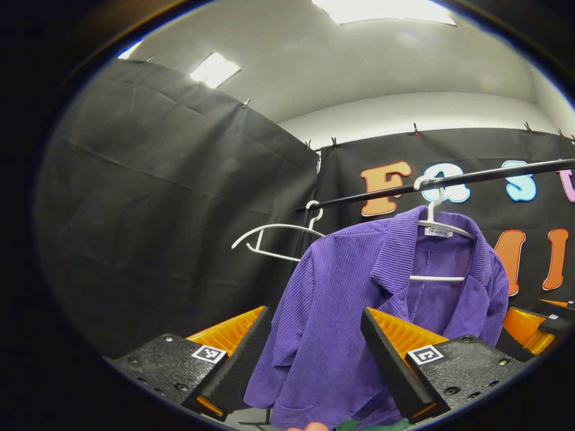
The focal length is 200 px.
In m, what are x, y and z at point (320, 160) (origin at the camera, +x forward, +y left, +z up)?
(1.364, -0.238, 0.473)

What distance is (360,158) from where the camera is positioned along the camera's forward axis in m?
1.09

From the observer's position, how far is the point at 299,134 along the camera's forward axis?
254.5cm

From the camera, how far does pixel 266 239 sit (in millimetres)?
905

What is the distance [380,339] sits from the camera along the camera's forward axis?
83 millimetres

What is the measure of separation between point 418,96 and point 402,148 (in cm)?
172.7

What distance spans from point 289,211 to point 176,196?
609 millimetres

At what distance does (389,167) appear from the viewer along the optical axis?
36.52 inches

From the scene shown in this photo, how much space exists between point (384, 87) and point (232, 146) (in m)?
2.42

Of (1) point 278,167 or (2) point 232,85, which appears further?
(2) point 232,85

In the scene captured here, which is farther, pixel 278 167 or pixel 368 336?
pixel 278 167

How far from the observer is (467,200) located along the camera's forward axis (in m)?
0.58

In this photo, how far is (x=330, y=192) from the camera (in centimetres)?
117.5

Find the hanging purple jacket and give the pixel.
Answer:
[351,310]

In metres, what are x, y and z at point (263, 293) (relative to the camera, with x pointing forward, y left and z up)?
(0.815, 0.124, -0.406)

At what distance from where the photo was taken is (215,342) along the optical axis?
8.3 cm

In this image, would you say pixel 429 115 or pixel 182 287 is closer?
pixel 182 287

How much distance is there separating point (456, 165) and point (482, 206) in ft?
0.95
